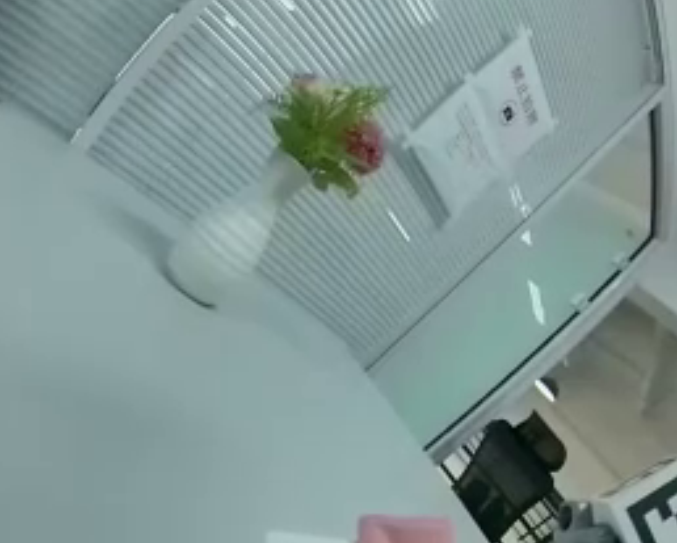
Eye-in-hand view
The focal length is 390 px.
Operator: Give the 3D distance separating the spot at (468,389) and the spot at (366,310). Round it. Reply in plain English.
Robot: It comes to 104 centimetres.
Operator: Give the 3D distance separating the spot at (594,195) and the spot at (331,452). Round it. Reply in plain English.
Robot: It comes to 199 centimetres.
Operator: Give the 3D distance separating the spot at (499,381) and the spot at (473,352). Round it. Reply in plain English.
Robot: It comes to 37 centimetres.
